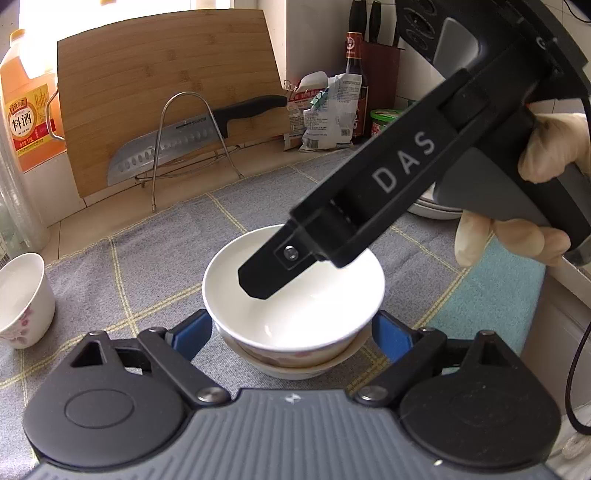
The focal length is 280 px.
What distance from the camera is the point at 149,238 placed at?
29.5 centimetres

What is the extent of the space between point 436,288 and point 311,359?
0.590 feet

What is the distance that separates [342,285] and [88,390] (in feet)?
0.496

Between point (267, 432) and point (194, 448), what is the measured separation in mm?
15

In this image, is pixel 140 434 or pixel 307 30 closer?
pixel 140 434

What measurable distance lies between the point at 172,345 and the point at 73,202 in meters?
0.414

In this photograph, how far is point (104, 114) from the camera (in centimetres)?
26.8

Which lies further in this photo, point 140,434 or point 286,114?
point 286,114

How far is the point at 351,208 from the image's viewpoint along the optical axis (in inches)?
2.74

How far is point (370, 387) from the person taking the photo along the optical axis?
6.2 centimetres

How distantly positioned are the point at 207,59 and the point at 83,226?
1.022 feet

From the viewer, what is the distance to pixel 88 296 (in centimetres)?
22.4

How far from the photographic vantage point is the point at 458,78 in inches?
2.21

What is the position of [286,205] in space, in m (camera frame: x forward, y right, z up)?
(0.354, -0.008, 0.056)

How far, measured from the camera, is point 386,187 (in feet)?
0.214

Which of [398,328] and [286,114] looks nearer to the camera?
[398,328]

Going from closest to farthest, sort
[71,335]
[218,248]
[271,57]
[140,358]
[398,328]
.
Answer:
[140,358], [398,328], [71,335], [218,248], [271,57]

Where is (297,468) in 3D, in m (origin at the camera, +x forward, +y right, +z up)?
(0.036, 0.001, -0.038)

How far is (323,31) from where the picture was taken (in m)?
0.455

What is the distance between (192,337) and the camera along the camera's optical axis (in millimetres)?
114

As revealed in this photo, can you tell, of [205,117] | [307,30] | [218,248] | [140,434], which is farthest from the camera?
[307,30]

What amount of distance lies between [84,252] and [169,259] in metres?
0.129

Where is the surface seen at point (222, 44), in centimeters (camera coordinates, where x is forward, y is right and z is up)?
(33.3, -10.9, 31.9)
